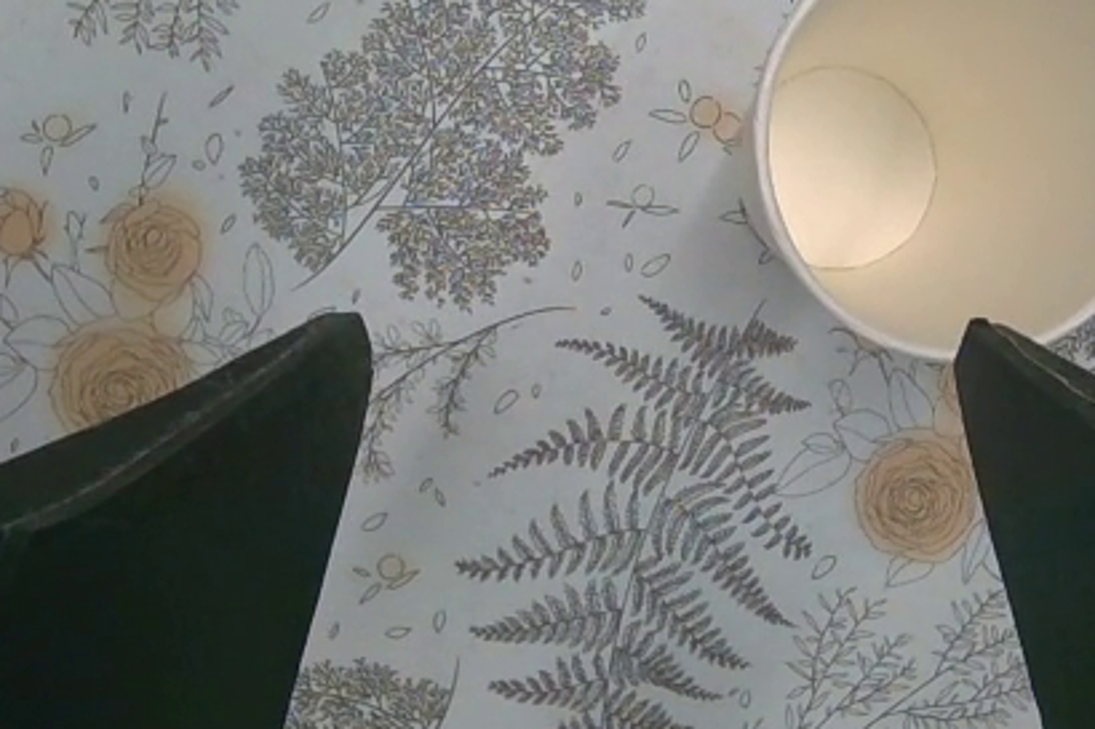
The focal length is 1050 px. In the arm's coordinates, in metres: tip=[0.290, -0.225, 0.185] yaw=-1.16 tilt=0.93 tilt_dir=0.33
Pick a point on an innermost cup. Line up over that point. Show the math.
Innermost cup: pixel (858, 169)
Where the gripper would land: (608, 305)
Offset right in the image: about 0.075 m
Offset up in the image: about 0.042 m
Image right, in the arm's axes = (cos(yaw), sin(yaw)) = (cos(-1.16), sin(-1.16)) = (0.399, -0.917)
Image up, in the arm's axes = (-sin(yaw), cos(yaw)) = (0.917, 0.399)
Move = offset right * image right + offset up * image up = 0.075 * (0.399, -0.917) + 0.042 * (0.917, 0.399) = (0.068, -0.052) m
Goal = tip + move = (0.290, -0.225) + (0.068, -0.052) = (0.358, -0.277) m
Distance to move = sqrt(0.068^2 + (-0.052)^2) = 0.086 m
Lined up already (within 0.02 m)? 0.086 >= 0.02, so no
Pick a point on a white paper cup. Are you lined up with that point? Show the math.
White paper cup: pixel (957, 140)
Where the gripper would land: (608, 305)
Offset right in the image: about 0.100 m
Offset up in the image: about 0.048 m
Image right, in the arm's axes = (cos(yaw), sin(yaw)) = (cos(-1.16), sin(-1.16)) = (0.399, -0.917)
Image up, in the arm's axes = (-sin(yaw), cos(yaw)) = (0.917, 0.399)
Move = offset right * image right + offset up * image up = 0.100 * (0.399, -0.917) + 0.048 * (0.917, 0.399) = (0.084, -0.073) m
Goal = tip + move = (0.290, -0.225) + (0.084, -0.073) = (0.374, -0.298) m
Distance to move = sqrt(0.084^2 + (-0.073)^2) = 0.111 m
Lined up (within 0.02 m)? 0.111 >= 0.02, so no
